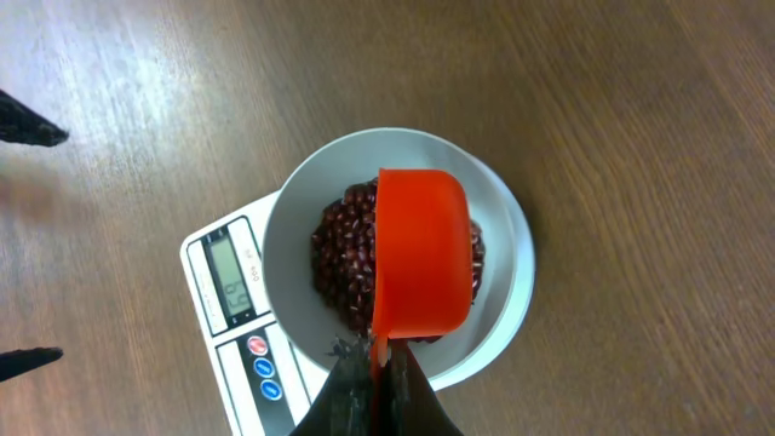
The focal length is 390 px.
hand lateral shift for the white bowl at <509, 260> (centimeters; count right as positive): +5.6
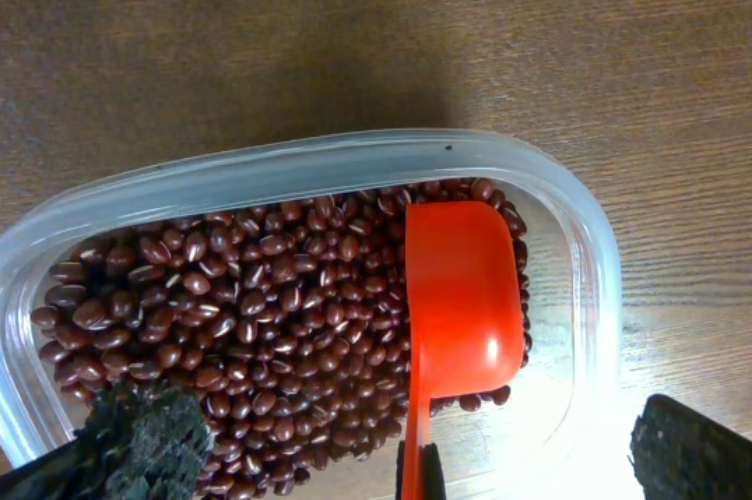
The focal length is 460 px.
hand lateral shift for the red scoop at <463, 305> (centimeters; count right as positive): +1.0
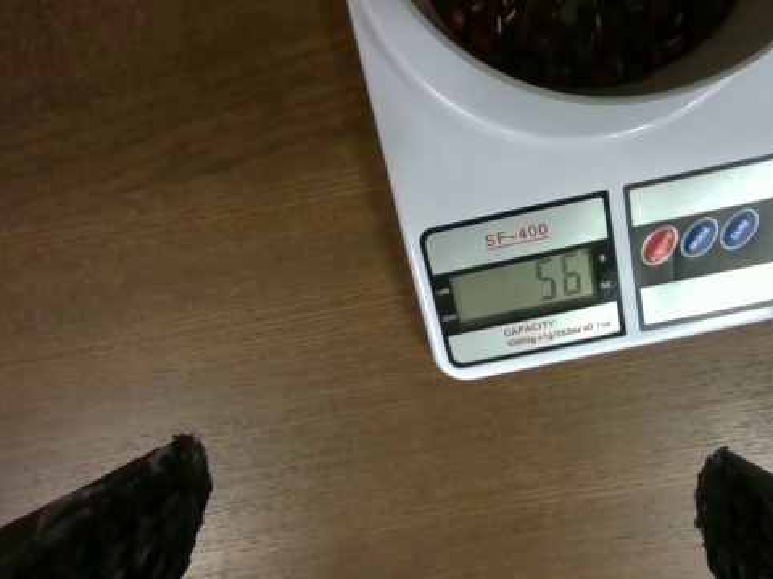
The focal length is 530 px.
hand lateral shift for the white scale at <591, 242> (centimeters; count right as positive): +4.7
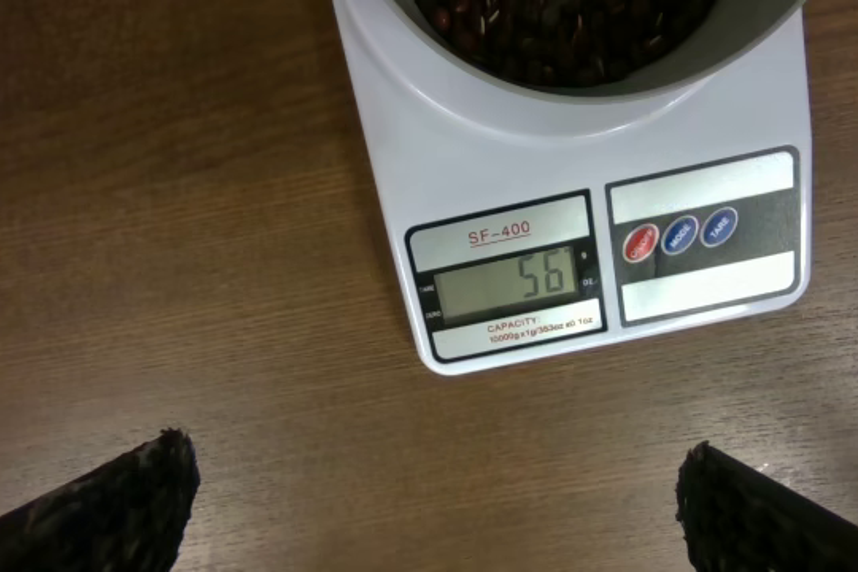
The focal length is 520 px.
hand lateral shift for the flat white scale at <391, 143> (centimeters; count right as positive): -1.9
